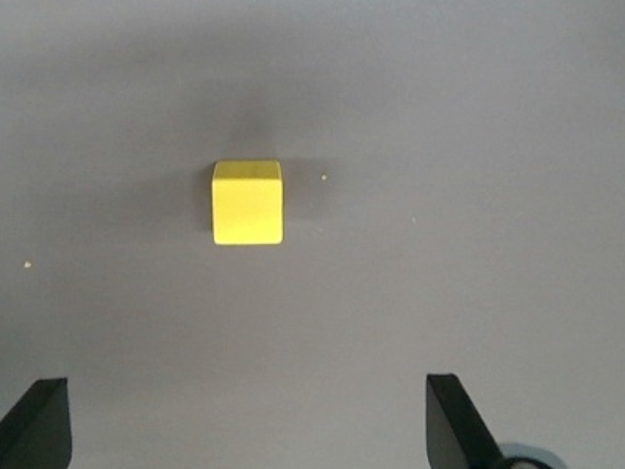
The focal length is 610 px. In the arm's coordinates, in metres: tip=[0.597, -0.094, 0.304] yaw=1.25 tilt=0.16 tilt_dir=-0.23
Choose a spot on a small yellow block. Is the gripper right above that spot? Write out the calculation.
Small yellow block: at (247, 188)
Spot straight below the gripper: (263, 134)
Gap right in the image ≈ -0.010 m
Gap up in the image ≈ -0.027 m
Image right, in the arm's axes = (cos(yaw), sin(yaw)) = (cos(1.25), sin(1.25)) = (0.315, 0.949)
Image up, in the arm's axes = (-sin(yaw), cos(yaw)) = (-0.949, 0.315)
Move = gap right × image right + gap up × image up = -0.010 × (0.315, 0.949) + (-0.027) × (-0.949, 0.315) = (0.022, -0.018) m
New position = tip + move = (0.597, -0.094) + (0.022, -0.018) = (0.619, -0.112) m
Distance to move = √(0.022² + (-0.018)²) = 0.028 m
Lined up (within 0.02 m)? 0.028 ≥ 0.02, so no
